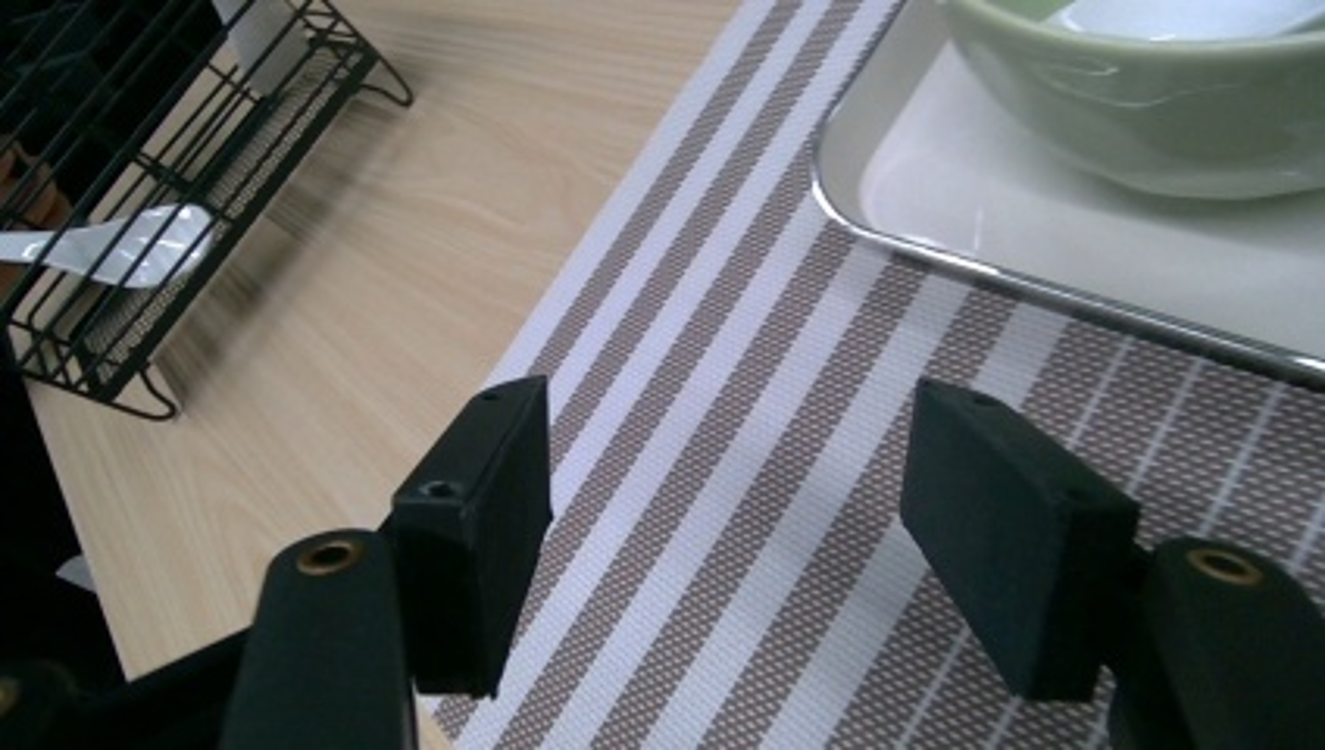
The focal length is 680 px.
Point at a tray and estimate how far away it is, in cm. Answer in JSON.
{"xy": [1198, 273], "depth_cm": 13.9}
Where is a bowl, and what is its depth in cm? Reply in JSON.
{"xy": [1189, 117], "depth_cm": 10.2}
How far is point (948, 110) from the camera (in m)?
0.18
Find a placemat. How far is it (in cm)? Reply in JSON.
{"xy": [742, 623], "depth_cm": 15.7}
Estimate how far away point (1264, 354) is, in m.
0.12
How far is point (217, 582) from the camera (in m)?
0.26
